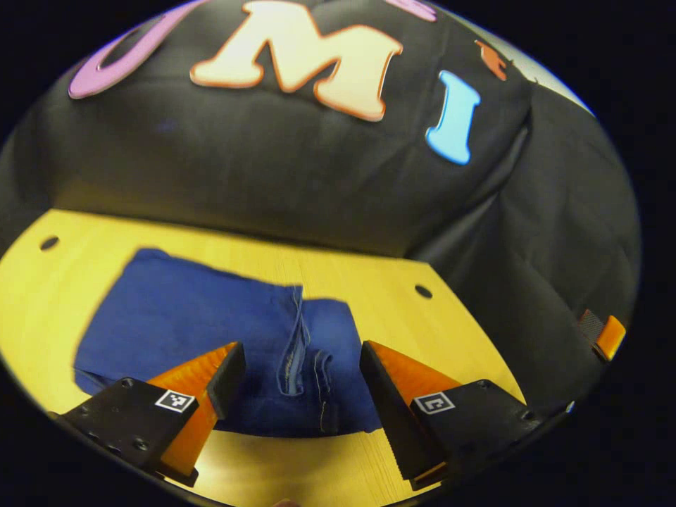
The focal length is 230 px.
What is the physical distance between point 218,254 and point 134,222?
0.719 feet

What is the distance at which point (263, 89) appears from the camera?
23.5cm

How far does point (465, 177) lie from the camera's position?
472 mm

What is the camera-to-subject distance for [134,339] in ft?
0.476

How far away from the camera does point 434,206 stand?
0.500 m

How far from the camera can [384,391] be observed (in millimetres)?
90

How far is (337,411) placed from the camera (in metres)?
0.171

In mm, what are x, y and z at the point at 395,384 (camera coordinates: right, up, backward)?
(30, -71, -89)

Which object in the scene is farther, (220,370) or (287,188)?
(287,188)

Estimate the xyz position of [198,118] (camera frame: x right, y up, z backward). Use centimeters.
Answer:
(-19.6, 23.4, -23.0)

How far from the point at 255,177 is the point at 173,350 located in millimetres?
313

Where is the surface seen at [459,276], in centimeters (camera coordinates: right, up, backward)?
(41.5, -8.4, -68.3)

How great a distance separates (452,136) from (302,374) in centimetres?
56.0

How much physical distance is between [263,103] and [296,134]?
0.268 feet

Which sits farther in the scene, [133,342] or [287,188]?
[287,188]

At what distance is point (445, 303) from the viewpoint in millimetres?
481

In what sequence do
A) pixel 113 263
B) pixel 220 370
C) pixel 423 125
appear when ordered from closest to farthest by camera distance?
pixel 220 370, pixel 113 263, pixel 423 125

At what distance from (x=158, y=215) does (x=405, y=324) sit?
0.506m

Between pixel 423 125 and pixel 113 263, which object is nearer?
pixel 113 263

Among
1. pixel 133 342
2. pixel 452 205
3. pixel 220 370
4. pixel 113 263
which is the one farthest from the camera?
pixel 452 205

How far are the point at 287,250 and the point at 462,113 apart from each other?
1.780 feet

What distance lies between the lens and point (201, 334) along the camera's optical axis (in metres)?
0.196

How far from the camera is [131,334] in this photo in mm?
147
